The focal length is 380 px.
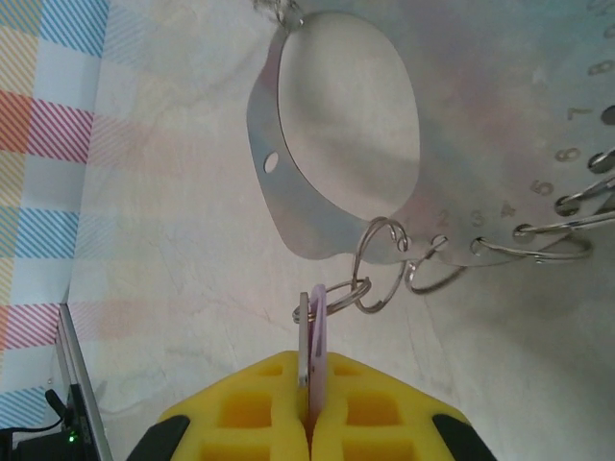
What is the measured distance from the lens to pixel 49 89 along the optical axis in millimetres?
580

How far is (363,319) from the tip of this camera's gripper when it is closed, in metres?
0.054

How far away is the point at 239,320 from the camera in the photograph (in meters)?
0.209

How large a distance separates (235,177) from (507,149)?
15.2 cm

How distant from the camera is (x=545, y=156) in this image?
99mm

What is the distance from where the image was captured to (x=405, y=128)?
13.4 centimetres

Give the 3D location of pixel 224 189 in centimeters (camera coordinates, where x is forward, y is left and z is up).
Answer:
(23.2, 4.8, 2.6)

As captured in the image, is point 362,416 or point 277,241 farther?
point 277,241

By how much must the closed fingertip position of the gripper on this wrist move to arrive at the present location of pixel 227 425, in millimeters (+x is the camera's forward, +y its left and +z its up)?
(-26, 15, 0)

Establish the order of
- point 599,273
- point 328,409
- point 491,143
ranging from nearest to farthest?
1. point 328,409
2. point 599,273
3. point 491,143

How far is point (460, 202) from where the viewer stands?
0.116 m

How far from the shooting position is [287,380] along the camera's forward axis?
76 millimetres

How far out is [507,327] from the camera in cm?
10.4

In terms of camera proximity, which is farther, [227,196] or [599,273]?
[227,196]

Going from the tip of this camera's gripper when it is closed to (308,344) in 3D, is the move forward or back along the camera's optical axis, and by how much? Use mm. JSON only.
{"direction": "back", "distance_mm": 21}

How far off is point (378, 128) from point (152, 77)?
0.299m

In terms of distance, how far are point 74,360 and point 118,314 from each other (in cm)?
24.7

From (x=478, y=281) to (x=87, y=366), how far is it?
0.526m

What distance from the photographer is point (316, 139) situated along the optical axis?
170 millimetres

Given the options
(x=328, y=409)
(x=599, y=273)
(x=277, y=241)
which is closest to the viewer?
(x=328, y=409)

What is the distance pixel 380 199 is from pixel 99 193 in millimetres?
468

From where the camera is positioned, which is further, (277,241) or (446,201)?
(277,241)

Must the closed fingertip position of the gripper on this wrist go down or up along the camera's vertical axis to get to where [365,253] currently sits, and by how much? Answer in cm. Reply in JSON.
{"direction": "up", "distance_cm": 2.7}

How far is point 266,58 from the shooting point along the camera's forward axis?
207mm

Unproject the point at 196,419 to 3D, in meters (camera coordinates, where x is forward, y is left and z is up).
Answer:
(0.063, 0.018, -0.031)

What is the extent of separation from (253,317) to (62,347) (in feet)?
1.921

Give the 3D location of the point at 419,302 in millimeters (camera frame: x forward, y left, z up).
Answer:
(125, -39, -23)
